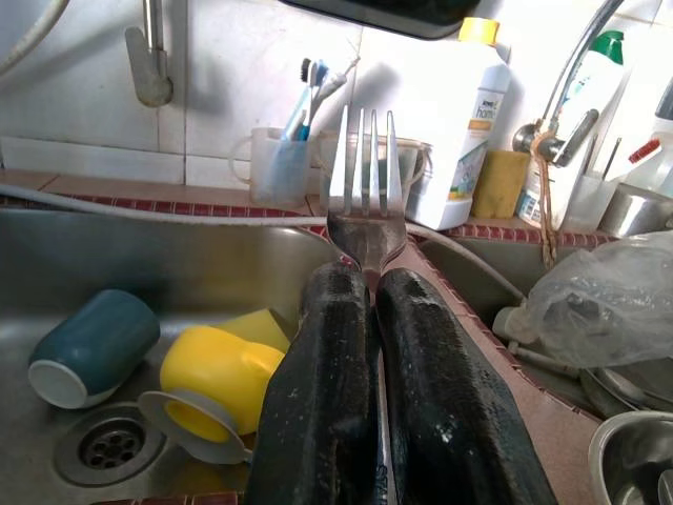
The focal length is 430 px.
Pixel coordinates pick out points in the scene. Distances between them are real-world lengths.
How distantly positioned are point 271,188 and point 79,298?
0.234 meters

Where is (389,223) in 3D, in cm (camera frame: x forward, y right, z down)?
(13.3, 1.6, -0.9)

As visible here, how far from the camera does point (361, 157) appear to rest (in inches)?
5.68

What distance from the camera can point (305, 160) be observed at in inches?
18.20

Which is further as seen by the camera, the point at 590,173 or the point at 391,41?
the point at 590,173

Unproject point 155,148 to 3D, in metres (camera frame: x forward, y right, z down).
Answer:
(0.481, -0.211, -0.116)

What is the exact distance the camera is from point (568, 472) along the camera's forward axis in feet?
0.660

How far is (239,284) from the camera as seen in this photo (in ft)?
1.554

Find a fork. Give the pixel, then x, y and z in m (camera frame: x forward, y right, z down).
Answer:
[365,189], at (0.142, 0.009, -0.020)

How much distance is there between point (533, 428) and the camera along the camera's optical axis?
22.6cm

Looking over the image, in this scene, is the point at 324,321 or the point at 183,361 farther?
the point at 183,361

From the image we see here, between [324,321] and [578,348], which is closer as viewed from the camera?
[324,321]

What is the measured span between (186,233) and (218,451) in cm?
21.2

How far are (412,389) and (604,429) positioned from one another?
0.617 feet

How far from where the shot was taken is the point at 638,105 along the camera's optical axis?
586 millimetres

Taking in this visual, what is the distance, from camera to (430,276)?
15.18 inches

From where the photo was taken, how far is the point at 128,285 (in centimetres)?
44.9

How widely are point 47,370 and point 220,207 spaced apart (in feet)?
0.706
